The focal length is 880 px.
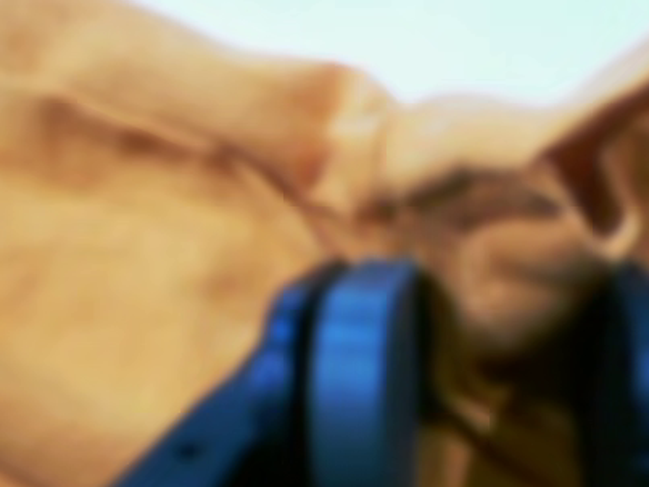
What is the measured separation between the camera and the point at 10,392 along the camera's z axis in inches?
4.80

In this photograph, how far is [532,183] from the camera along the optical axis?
0.103 metres

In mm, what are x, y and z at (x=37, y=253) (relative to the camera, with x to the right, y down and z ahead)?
(-38, 2, 130)

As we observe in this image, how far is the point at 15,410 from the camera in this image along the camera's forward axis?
0.121 m

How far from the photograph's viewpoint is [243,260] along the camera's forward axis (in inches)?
4.78

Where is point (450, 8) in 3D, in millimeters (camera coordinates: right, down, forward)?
(20, -35, 139)

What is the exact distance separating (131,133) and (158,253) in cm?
1.7

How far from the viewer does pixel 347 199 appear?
11.6 centimetres

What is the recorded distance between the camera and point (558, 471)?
0.340 feet

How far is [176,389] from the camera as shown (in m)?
0.118

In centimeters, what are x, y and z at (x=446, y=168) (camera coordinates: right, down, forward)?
(1.5, -0.9, 10.7)

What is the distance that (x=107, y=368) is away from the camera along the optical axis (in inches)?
4.80

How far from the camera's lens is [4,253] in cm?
13.1
